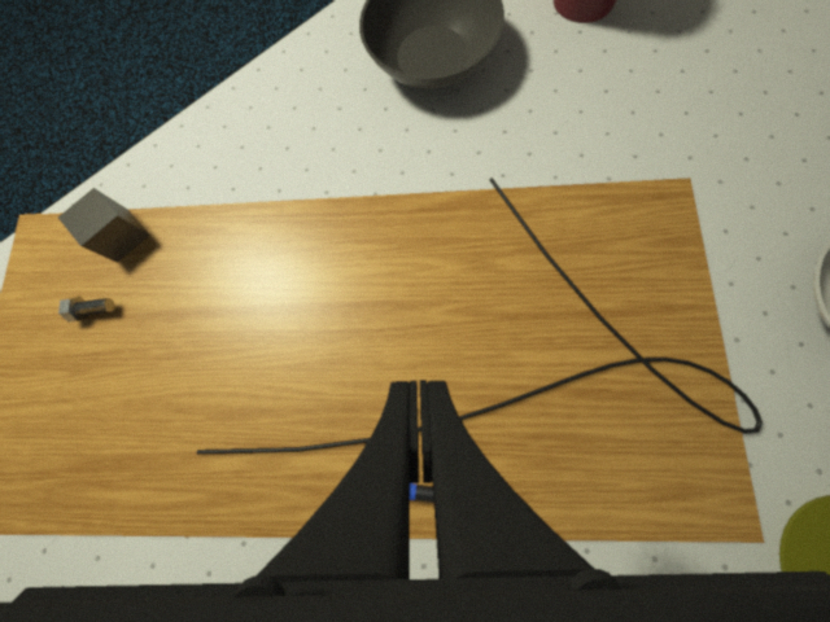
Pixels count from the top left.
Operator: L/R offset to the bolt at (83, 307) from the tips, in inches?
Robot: left by 10
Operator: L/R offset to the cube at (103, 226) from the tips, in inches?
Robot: left by 10
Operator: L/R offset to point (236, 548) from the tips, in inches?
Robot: left by 5
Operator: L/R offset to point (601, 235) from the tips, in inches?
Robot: right by 6
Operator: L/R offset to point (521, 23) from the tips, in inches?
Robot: right by 4
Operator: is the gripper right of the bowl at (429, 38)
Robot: No.
